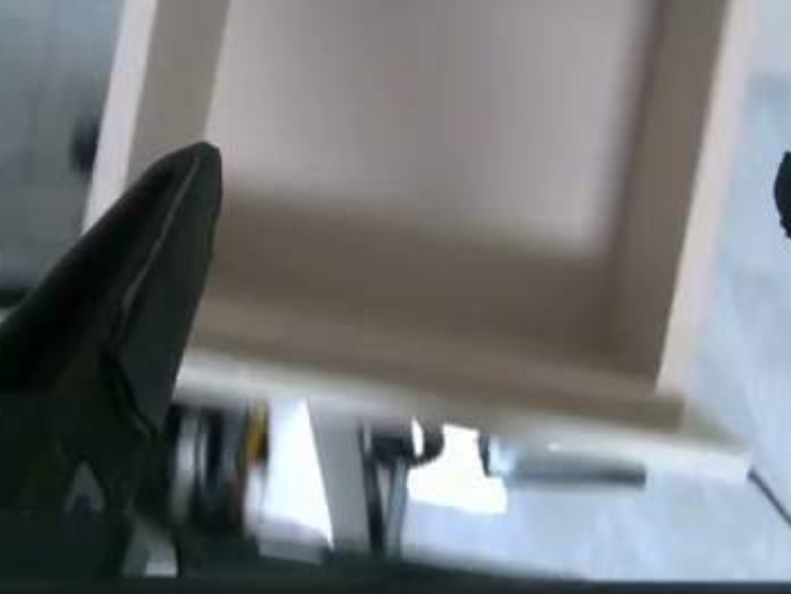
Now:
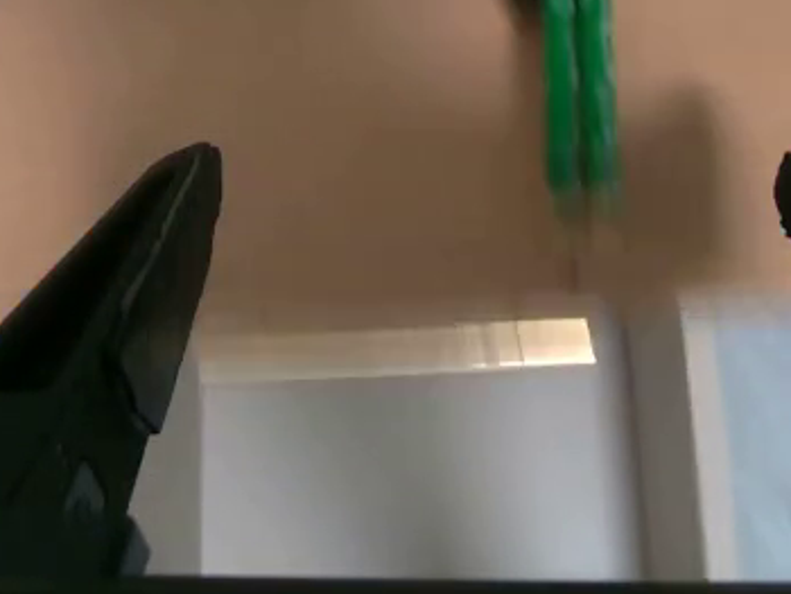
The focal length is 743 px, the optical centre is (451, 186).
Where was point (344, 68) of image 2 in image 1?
out of view
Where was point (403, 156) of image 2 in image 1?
out of view
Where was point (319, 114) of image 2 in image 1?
out of view
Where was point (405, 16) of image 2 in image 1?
out of view
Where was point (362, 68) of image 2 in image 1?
out of view
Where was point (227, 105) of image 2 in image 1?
out of view
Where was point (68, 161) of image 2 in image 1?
out of view
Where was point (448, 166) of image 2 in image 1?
out of view
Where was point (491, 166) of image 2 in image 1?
out of view
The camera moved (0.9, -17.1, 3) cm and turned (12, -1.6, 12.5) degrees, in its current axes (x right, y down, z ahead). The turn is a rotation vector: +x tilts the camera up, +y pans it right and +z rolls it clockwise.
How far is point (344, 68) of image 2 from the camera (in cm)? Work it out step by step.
Match in image 1: out of view, so can't triangulate
Depth: about 16.8 cm
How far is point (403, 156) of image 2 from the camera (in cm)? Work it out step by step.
Match in image 1: out of view, so can't triangulate
Depth: about 16.4 cm
